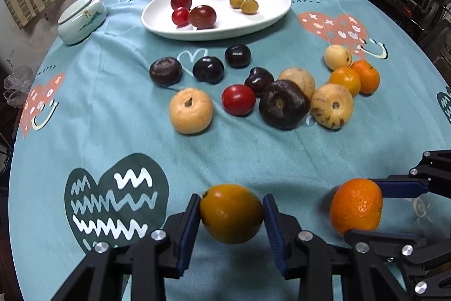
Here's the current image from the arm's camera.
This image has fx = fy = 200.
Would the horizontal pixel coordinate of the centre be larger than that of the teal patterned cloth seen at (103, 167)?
Yes

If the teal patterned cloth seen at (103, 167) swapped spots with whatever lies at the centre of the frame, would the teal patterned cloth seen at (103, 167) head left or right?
Right

